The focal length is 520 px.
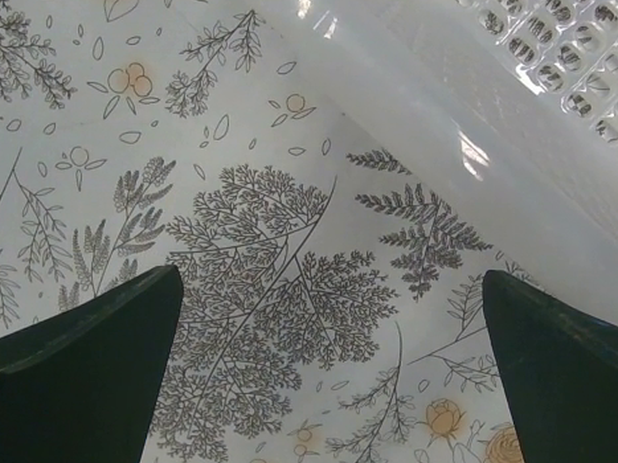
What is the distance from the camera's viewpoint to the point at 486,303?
0.148 meters

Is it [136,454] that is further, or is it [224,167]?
[224,167]

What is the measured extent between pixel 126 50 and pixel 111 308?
5.30 inches

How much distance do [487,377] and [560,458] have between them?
0.479ft

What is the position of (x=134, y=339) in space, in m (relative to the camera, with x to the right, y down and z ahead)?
(-0.040, 0.024, 0.120)

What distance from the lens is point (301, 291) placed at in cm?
23.2

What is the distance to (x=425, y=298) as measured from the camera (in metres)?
0.229

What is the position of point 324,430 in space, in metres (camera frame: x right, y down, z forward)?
(0.008, 0.096, 0.253)

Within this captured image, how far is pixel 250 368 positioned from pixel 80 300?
0.084 meters

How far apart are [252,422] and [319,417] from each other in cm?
3.3

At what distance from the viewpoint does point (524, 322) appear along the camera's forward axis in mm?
117

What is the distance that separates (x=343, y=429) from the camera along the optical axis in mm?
252

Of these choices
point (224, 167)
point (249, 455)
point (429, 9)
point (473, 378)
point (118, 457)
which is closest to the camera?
point (118, 457)

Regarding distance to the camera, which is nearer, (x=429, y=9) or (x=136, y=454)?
(x=136, y=454)

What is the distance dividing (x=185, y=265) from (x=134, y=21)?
0.102 meters

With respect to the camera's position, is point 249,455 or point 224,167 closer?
point 224,167

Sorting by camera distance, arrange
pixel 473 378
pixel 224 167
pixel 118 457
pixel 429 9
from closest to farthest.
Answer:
pixel 118 457, pixel 429 9, pixel 224 167, pixel 473 378

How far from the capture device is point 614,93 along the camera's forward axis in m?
0.197

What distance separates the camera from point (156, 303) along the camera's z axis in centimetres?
13.5

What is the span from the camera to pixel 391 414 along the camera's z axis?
9.75 inches

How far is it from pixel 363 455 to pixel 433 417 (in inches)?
1.58

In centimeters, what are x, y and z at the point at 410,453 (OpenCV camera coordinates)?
(5.0, 10.8, 25.3)

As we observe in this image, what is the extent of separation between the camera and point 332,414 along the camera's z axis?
0.820 feet
